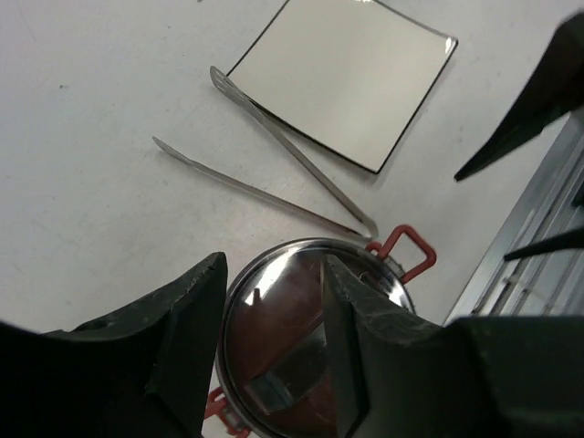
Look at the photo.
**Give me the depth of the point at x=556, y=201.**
about 17.3 inches

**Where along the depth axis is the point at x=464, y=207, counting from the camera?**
about 17.0 inches

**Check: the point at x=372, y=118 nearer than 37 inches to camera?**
yes

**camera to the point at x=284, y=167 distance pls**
about 17.0 inches

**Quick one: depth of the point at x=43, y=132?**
about 16.7 inches

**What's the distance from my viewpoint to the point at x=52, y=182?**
about 16.3 inches

